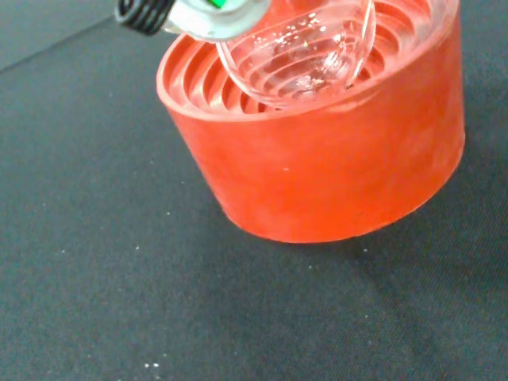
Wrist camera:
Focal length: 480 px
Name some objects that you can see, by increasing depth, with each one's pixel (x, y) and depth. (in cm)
red round flask stand: [358, 162], 13.1 cm
clear glass round-bottom flask: [301, 51], 14.9 cm

